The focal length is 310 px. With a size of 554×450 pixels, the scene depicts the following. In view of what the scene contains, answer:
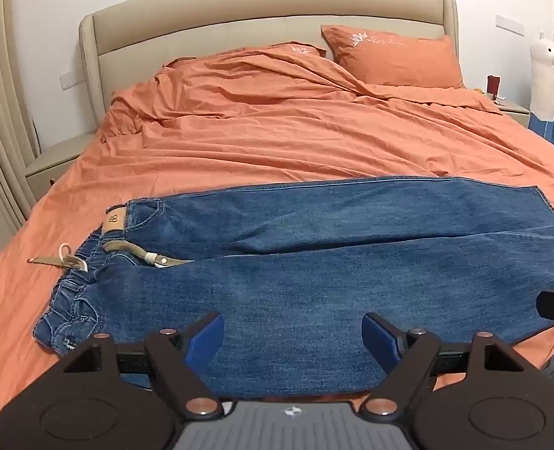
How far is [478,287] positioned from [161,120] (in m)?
1.046

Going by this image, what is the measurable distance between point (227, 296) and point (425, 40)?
4.964ft

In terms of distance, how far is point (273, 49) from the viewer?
3.616 ft

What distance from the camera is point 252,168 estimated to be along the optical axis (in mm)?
632

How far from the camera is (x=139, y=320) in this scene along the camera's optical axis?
0.313m

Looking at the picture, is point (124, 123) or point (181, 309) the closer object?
point (181, 309)

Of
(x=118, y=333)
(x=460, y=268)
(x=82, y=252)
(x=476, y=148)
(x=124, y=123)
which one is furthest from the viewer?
(x=124, y=123)

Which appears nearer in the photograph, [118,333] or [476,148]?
[118,333]

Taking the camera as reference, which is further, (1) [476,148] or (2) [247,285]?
(1) [476,148]

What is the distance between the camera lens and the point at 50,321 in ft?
1.001

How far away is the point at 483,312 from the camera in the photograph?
306 mm

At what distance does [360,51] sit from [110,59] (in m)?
1.173

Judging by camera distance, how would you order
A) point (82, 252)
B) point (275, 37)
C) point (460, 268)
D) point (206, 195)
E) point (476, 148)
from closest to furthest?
point (460, 268) < point (82, 252) < point (206, 195) < point (476, 148) < point (275, 37)

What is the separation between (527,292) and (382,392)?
400mm

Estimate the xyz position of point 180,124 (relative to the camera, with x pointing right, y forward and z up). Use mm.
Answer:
(-308, 904, 323)

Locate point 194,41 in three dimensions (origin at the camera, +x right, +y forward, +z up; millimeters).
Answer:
(-383, 1181, 846)

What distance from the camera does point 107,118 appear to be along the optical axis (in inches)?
41.42

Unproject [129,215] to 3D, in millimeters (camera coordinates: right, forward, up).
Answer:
(-275, 520, 21)

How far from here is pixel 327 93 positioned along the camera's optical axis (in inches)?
40.28

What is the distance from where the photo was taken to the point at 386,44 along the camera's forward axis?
1118mm

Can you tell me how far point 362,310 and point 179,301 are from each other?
0.218 meters

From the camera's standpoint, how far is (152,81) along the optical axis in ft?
3.530

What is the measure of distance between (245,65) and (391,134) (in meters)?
0.607
